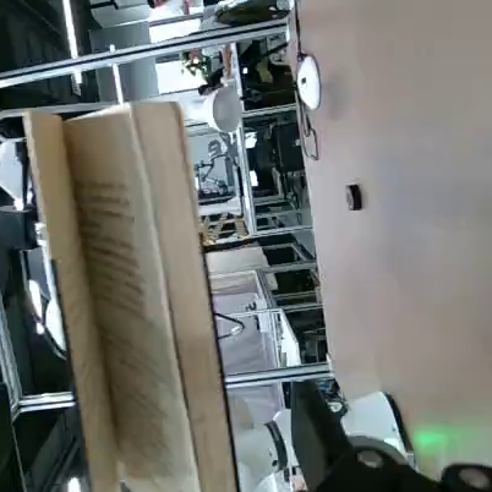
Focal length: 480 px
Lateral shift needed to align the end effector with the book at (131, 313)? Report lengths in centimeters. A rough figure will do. Roughly 1 centimeter left.
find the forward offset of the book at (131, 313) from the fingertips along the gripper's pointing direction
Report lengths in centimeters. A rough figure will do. 3 centimeters forward.
